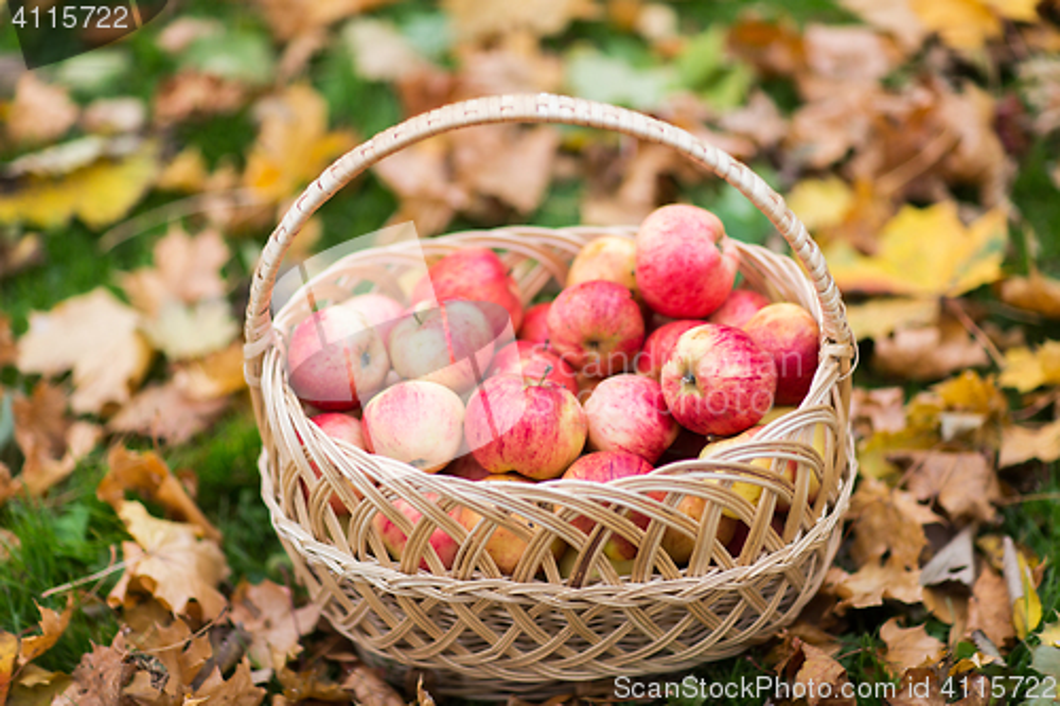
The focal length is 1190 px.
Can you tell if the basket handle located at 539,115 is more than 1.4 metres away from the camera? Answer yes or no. No.
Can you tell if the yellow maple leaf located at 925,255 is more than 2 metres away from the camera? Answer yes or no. No.
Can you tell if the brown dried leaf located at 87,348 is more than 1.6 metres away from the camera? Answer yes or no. No.
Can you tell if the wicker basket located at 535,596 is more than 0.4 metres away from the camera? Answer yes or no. Yes.
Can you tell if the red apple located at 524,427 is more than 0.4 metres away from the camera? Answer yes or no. Yes.
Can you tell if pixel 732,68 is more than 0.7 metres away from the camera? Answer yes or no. Yes.
